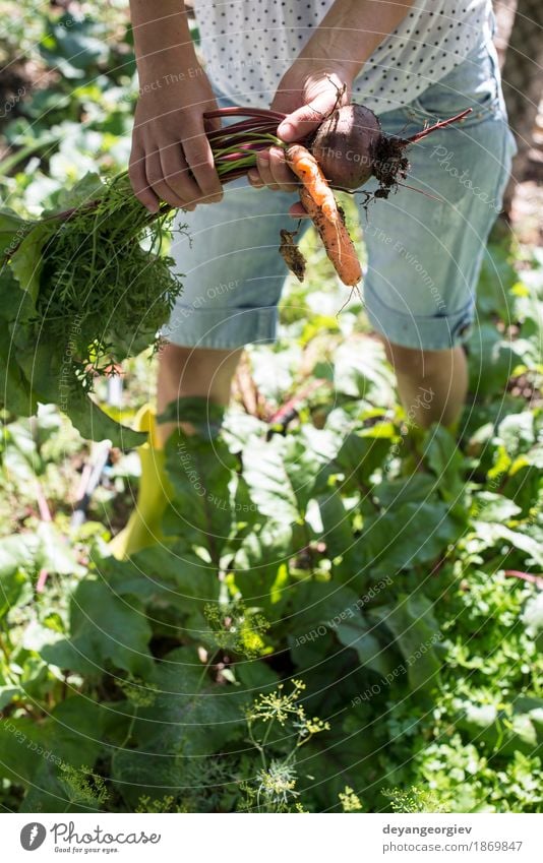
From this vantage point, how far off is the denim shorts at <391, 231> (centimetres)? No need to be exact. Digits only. 173
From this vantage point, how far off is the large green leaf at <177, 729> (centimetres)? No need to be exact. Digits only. 162
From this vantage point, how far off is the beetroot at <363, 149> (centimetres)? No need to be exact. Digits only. 132
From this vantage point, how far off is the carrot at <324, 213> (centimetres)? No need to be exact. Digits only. 131
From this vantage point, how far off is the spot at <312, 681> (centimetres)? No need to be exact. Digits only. 174
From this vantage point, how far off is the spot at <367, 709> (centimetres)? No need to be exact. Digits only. 173
